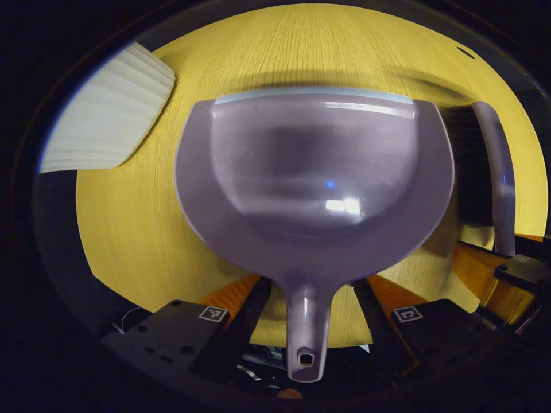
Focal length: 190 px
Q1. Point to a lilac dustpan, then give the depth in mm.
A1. column 313, row 177, 121 millimetres

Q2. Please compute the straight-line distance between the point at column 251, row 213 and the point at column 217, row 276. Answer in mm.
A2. ~82 millimetres.

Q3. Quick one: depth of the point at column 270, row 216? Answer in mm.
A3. ~129 millimetres.

